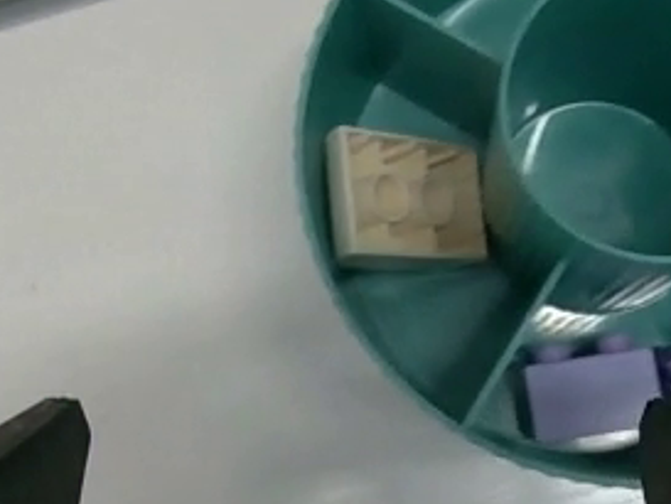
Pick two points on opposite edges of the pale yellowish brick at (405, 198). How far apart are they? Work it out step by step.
True size ≈ 3.2 cm
Edge pixels: (403, 136), (408, 261)
Size in the image = √((408 - 403)² + (261 - 136)²) = 125 px
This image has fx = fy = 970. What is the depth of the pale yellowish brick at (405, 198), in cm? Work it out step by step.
Depth = focal length · true size / size in the image = 970 · 3.2 / 125 = 24.8 cm
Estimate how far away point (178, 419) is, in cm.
30.1
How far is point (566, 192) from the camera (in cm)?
27.2
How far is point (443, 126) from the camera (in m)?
0.271
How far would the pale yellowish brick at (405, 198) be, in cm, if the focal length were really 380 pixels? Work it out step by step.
Depth = focal length · true size / size in the image = 380 · 3.2 / 125 = 9.7 cm
